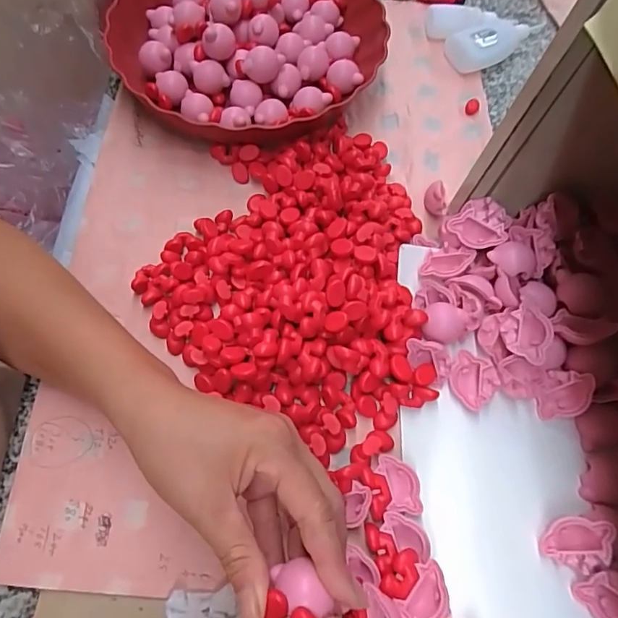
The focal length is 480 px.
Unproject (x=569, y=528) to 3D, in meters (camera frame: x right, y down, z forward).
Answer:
(0.146, 0.124, 0.297)

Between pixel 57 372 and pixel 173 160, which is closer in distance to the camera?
pixel 57 372

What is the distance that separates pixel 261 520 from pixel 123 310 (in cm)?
18.0

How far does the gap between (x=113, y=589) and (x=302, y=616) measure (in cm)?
13.0

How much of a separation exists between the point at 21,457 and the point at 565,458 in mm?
351

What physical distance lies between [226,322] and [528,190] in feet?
0.755

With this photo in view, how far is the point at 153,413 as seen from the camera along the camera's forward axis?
0.786ft

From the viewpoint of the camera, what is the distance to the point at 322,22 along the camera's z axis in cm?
44.4

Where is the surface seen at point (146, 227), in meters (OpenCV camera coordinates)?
(-0.132, -0.066, 0.371)

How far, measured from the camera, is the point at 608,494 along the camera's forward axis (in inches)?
12.40

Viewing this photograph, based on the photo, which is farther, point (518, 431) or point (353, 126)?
point (353, 126)

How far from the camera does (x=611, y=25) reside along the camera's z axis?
0.183 m

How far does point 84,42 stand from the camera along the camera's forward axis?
1.075m

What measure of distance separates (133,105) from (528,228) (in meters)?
0.347

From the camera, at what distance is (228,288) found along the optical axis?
0.346m

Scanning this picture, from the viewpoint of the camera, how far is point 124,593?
27.7cm

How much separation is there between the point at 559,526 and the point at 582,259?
16.9 centimetres

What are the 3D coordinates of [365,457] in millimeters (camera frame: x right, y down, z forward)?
(34, 95, 318)

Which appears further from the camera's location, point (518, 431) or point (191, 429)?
point (518, 431)

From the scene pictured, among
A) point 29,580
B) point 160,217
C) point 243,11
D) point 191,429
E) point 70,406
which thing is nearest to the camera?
point 191,429

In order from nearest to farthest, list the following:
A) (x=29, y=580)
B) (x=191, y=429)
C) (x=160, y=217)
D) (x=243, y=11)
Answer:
(x=191, y=429), (x=29, y=580), (x=160, y=217), (x=243, y=11)

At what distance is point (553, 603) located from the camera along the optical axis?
0.299m

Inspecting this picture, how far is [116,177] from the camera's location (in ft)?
1.313
